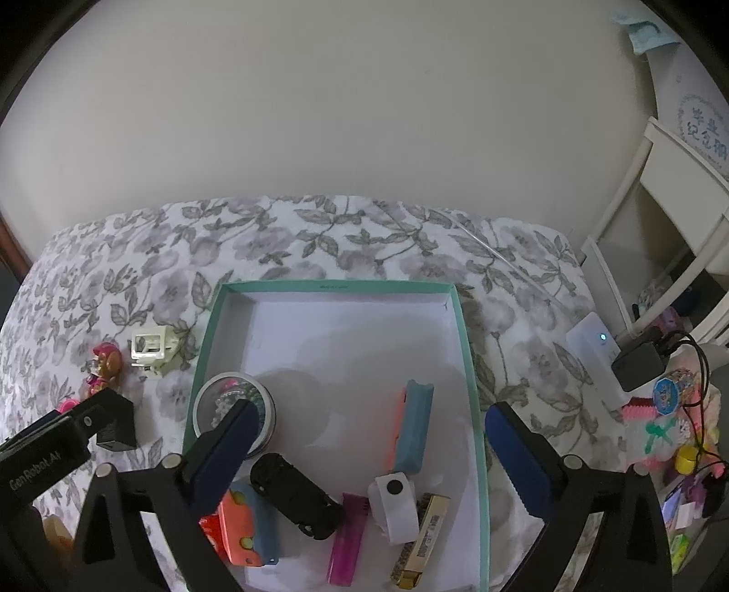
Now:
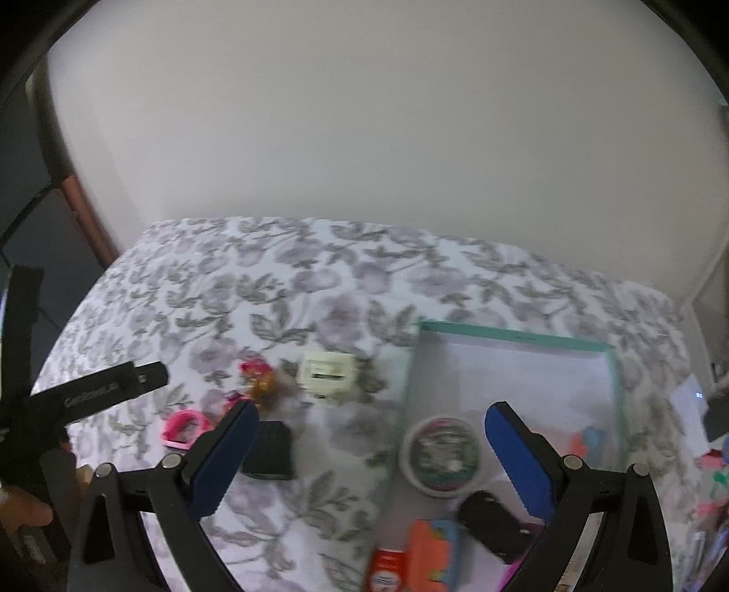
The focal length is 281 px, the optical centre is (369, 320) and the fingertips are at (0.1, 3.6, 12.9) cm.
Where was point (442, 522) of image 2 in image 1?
[240, 486]
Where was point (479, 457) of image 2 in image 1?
[263, 417]
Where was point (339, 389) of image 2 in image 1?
[158, 360]
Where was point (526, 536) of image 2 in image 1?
[331, 508]
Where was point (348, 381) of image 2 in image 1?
[163, 352]
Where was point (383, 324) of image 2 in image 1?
[205, 293]
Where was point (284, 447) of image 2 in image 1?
[123, 418]
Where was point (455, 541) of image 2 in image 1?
[256, 507]
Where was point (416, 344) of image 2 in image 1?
[213, 307]
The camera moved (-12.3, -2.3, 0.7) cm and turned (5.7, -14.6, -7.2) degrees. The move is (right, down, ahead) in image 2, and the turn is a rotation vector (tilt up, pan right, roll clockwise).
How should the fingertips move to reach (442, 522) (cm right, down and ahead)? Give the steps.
In image 1: (240, 486)
Lens distortion: too large to triangulate
Estimated depth ≈ 16.7 cm
Right of the camera ≈ 5.5 cm
Down from the camera ≈ 15.3 cm
From the fingertips = (right, down, depth) - fingertips = (5.5, 15.3, 16.7) - (0.1, 3.6, 12.9) = (5.4, 11.7, 3.8) cm
Between the fingers? no
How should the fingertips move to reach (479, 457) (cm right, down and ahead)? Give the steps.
In image 1: (263, 417)
Lens distortion: too large to triangulate
Estimated depth ≈ 18.6 cm
Right of the camera ≈ 8.4 cm
Down from the camera ≈ 10.5 cm
From the fingertips = (right, down, depth) - fingertips = (8.4, 10.5, 18.6) - (0.1, 3.6, 12.9) = (8.3, 6.9, 5.7) cm
Between the fingers? no
